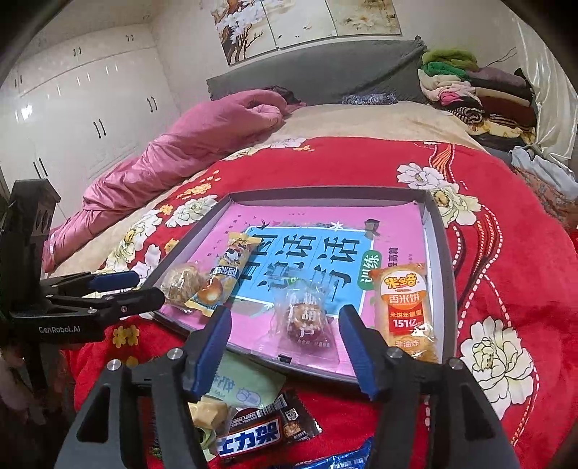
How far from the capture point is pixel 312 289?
0.536 feet

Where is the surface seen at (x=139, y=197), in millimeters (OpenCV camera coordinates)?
(-512, -191, 637)

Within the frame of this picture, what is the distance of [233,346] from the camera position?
14.2 cm

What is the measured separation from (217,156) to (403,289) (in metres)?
0.822

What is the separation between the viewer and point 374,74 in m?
1.293

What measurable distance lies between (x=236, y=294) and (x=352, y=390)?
145 mm

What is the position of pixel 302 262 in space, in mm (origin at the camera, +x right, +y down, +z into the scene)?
(17, 11, 230)

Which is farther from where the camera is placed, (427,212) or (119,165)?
(119,165)

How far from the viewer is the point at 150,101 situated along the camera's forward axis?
1.880 meters

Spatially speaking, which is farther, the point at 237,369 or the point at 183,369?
the point at 237,369

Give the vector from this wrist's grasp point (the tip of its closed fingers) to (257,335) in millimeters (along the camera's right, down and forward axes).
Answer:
(-26, 34, 49)

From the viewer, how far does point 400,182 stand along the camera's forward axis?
0.315 m

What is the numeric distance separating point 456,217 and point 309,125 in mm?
829

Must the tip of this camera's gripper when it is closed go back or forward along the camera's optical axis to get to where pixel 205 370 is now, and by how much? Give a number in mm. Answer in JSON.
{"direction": "back", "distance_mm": 57}

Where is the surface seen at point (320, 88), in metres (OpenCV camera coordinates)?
(0.300, -1.443, 1.545)

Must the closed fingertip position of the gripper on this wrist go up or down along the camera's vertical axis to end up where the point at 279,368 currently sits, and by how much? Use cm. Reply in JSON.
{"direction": "down", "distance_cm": 3.9}

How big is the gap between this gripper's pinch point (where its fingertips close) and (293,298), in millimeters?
28

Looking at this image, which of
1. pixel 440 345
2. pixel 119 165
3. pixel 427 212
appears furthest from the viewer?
pixel 119 165

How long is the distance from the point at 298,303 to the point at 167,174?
716 mm

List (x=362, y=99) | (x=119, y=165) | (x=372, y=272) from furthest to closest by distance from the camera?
(x=362, y=99), (x=119, y=165), (x=372, y=272)

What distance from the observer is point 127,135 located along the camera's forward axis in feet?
5.737

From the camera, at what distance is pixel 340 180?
35.7 centimetres

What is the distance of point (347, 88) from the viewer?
145.9 cm

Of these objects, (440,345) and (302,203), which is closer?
(440,345)

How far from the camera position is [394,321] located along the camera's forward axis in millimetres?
129

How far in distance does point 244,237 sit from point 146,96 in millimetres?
2954

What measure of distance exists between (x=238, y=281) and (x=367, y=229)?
156mm
